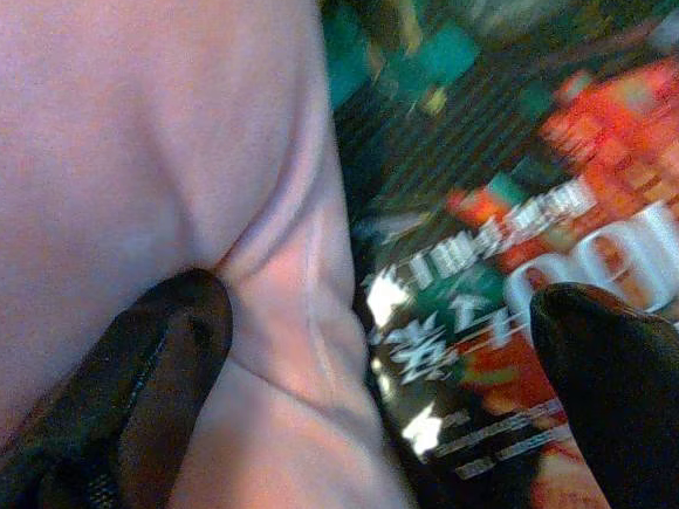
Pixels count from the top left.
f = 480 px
The scene depth at the colourful packet located at <495, 272> is 12.2 centimeters.
The surface at <334, 304> appears at a camera distance of 11.7 centimeters.
Judging by eye, the surface at <371, 241> is 13.0 centimeters from the camera.
